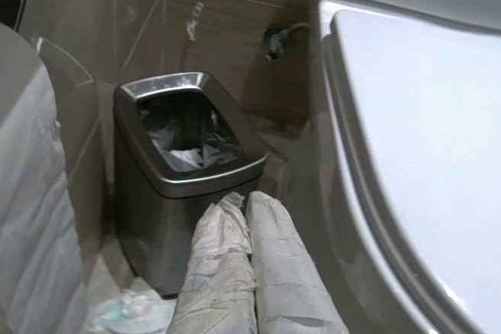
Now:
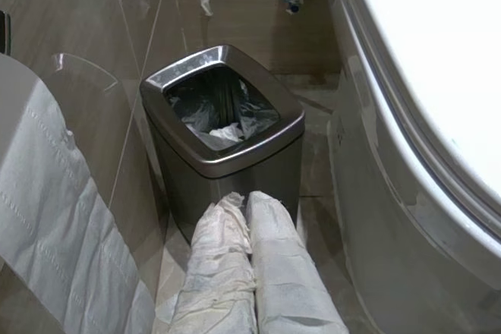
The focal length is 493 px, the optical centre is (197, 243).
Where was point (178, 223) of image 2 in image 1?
[118, 232]
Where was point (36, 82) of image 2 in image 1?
[40, 66]
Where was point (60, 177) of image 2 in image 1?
[39, 165]
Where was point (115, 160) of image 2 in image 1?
[74, 157]
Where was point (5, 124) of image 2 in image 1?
[3, 101]
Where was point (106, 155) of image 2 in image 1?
[67, 151]
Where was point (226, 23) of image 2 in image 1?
[206, 52]
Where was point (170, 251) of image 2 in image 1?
[105, 259]
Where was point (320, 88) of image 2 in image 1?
[280, 135]
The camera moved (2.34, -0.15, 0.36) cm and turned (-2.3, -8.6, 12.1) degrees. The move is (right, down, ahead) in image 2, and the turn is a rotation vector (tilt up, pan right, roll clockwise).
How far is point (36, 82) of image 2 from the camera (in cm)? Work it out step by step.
In image 1: (40, 66)
Lens distortion: small
Without the rotation = (40, 66) rotated by (2.3, 8.6, -12.1) degrees = (82, 80)
Disparity in x = 82 − 36 = 46 px
Pixels from centre = 82 − 197 = -115 px
Depth = (focal length × move right − pixels from centre × move ahead) ÷ disparity = (493 × 2.34 − (-115) × 0.36) ÷ 46 = (1153.62 − (-41.4)) ÷ 46 = 1195.02 ÷ 46 = 26.0 cm
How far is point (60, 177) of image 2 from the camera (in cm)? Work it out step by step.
In image 1: (39, 165)
Lens distortion: small
Without the rotation = (39, 165) rotated by (2.3, 8.6, -12.1) degrees = (102, 174)
Disparity in x = 102 − 60 = 42 px
Pixels from centre = 102 − 197 = -95 px
Depth = (focal length × move right − pixels from centre × move ahead) ÷ disparity = (493 × 2.34 − (-95) × 0.36) ÷ 42 = (1153.62 − (-34.2)) ÷ 42 = 1187.82 ÷ 42 = 28.3 cm
